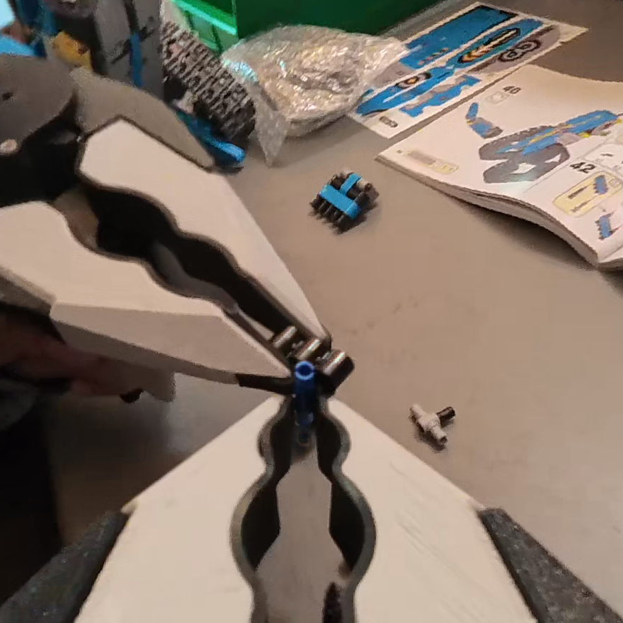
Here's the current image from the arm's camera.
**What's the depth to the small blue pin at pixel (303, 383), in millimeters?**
142 millimeters.

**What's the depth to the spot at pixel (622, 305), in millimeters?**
264 millimeters.

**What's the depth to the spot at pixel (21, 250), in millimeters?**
163 millimeters.

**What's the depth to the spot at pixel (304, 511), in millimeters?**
223 millimeters.

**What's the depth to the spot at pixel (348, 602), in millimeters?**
71 millimeters.

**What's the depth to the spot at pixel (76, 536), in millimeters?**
244 millimeters.

